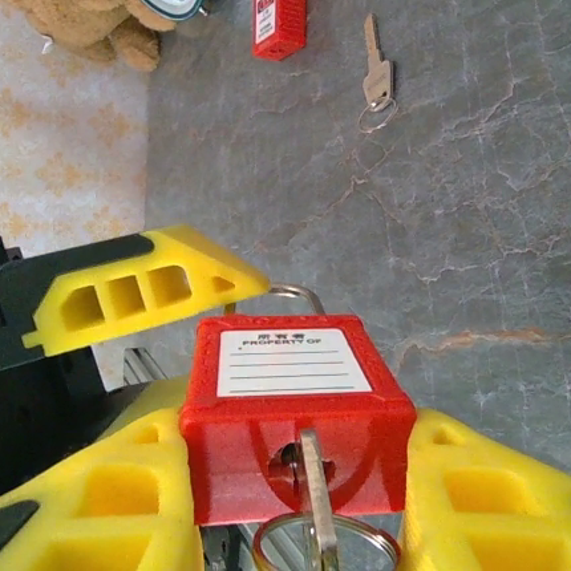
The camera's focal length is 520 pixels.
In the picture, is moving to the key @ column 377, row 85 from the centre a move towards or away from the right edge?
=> Towards.
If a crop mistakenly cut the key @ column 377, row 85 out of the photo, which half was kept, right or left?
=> Left.
